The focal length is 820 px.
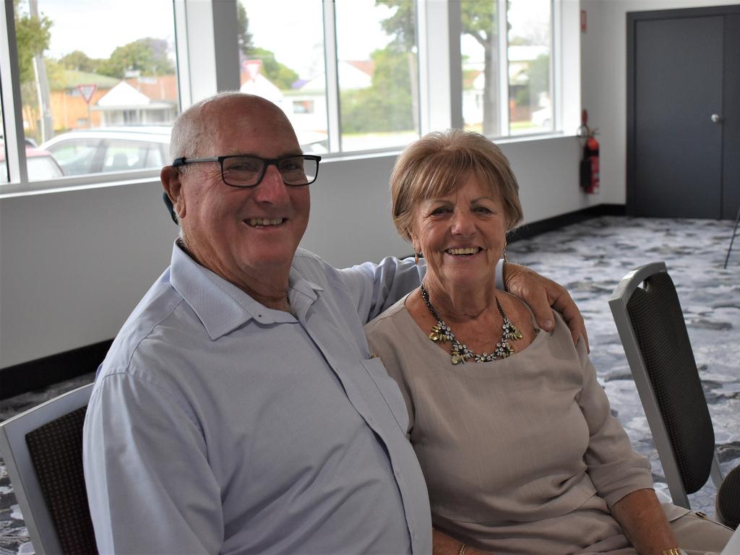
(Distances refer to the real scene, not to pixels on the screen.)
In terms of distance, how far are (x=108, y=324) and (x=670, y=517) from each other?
3.73 m

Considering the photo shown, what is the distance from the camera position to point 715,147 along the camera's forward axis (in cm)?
981

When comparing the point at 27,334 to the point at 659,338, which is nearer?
the point at 659,338

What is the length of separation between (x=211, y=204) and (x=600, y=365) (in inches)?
137

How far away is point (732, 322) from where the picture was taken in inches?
203

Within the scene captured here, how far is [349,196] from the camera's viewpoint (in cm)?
638

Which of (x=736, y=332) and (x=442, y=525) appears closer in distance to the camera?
(x=442, y=525)

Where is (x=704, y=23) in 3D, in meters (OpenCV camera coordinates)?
(3.92, -2.97, 9.59)

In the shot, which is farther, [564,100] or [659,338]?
[564,100]

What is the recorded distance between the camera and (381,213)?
6797mm

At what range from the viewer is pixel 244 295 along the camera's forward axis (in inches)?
50.4

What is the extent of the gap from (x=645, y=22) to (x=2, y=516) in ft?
30.6

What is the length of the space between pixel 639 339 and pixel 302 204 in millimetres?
748

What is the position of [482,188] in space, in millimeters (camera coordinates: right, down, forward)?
(221, -176, 1613)

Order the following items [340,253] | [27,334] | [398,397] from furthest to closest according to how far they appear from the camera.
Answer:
[340,253], [27,334], [398,397]

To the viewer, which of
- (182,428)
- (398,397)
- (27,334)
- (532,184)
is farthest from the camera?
(532,184)

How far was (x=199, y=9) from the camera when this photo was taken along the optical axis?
17.1 ft

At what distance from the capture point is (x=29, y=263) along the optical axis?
4.20m

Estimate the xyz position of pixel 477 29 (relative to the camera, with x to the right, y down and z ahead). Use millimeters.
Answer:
(1105, -2548, 8430)

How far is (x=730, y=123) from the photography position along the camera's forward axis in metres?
9.70

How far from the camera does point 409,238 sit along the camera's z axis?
1748mm

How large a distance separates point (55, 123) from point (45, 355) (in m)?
1.34

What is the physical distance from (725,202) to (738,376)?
6.38 m
